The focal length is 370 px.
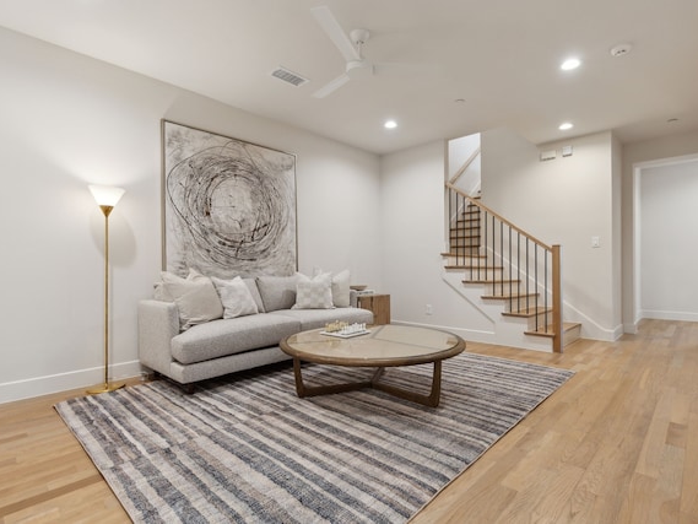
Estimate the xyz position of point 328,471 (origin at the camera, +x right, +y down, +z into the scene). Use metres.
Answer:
(-0.10, 0.97, 1.72)

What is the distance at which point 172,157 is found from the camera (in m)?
3.52

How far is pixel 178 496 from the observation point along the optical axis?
1.55 metres

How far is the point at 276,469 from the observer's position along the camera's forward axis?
1.74 metres

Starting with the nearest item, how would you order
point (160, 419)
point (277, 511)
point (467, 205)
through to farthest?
point (277, 511), point (160, 419), point (467, 205)

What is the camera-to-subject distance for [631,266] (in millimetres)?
5160

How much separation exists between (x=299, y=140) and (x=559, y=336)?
3820mm

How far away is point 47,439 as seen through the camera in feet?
6.92

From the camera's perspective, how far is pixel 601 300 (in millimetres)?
4752

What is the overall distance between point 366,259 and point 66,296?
368 centimetres

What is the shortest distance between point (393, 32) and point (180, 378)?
294 centimetres

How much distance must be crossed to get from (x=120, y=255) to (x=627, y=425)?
391 cm

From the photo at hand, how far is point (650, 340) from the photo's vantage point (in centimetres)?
469

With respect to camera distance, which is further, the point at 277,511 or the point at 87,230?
the point at 87,230

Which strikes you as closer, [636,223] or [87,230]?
[87,230]

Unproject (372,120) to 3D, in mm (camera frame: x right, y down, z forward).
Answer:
(280, -1689, 4444)

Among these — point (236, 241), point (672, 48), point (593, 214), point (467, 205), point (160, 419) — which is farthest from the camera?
point (467, 205)

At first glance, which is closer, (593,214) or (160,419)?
(160,419)

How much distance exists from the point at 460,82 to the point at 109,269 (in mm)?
3540

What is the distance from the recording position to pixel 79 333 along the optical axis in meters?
2.99

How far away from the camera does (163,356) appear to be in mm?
2868

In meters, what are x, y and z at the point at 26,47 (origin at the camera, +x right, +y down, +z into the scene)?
(-2.40, -1.60, 2.77)

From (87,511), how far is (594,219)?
555 centimetres
